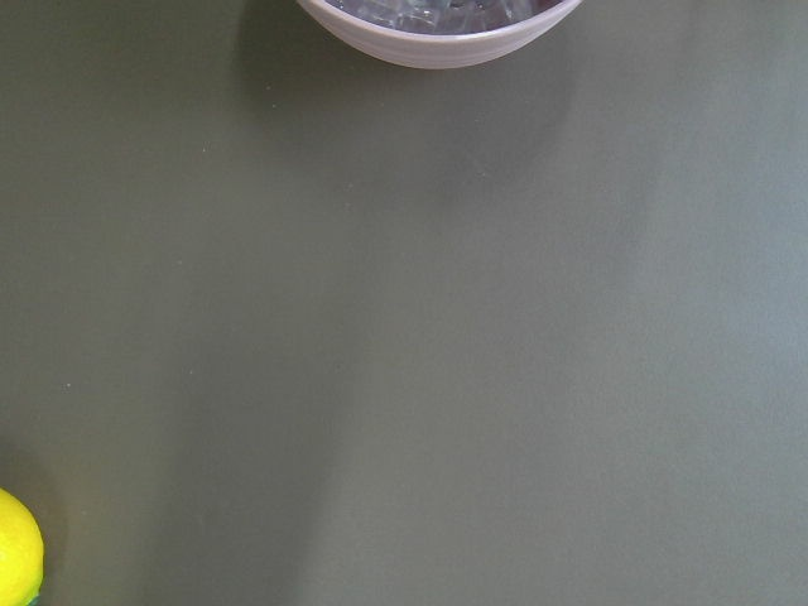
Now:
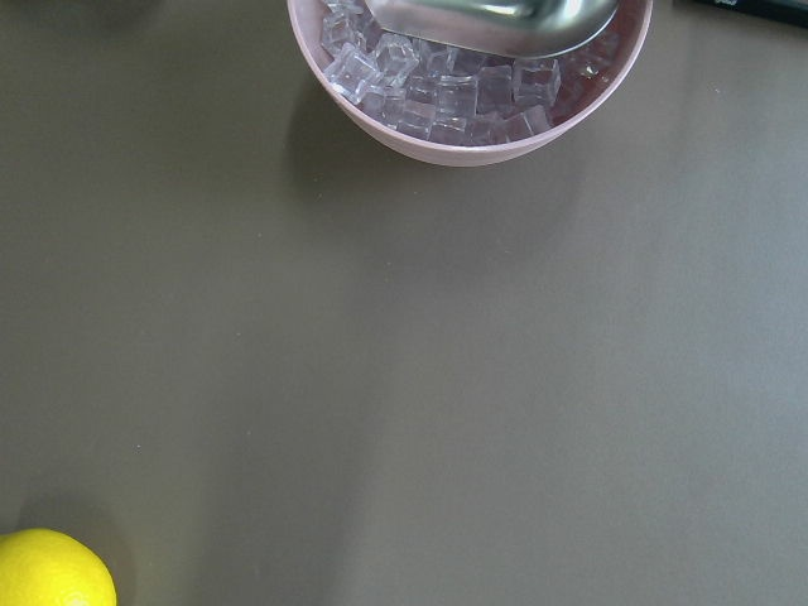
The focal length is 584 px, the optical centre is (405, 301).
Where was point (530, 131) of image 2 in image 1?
[512, 20]
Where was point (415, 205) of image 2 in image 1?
[382, 118]
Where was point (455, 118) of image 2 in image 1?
[425, 10]
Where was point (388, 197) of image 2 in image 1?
[351, 109]
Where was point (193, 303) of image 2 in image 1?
[128, 226]
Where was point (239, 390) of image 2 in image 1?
[180, 325]
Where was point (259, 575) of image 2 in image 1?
[202, 525]
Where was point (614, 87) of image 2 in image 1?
out of view
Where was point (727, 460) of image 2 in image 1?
[719, 409]
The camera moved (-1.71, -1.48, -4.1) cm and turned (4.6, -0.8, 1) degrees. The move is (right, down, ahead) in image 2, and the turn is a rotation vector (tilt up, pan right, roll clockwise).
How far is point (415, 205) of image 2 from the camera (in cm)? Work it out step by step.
Match in image 1: (382, 118)
Lens distortion: small
Corrected for the turn = (382, 118) rotated by (-4.6, 0.8, -1) degrees = (388, 169)
Disparity in y = 169 - 205 = -36 px
Pixels from centre = 169 - 301 = -132 px
Depth = (focal length * move down - pixels from centre * move ahead) / disparity = (584 * (-1.48) - (-132) * (-4.1)) / (-36) = (-864.32 - 541.2) / (-36) = -1405.52 / (-36) = 39.0 cm
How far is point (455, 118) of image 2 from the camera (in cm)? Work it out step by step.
Match in image 1: (425, 10)
Lens distortion: small
Corrected for the turn = (425, 10) rotated by (-4.6, 0.8, -1) degrees = (428, 66)
Disparity in y = 66 - 118 = -52 px
Pixels from centre = 66 - 301 = -235 px
Depth = (focal length * move down - pixels from centre * move ahead) / disparity = (584 * (-1.48) - (-235) * (-4.1)) / (-52) = (-864.32 - 963.5) / (-52) = -1827.82 / (-52) = 35.2 cm
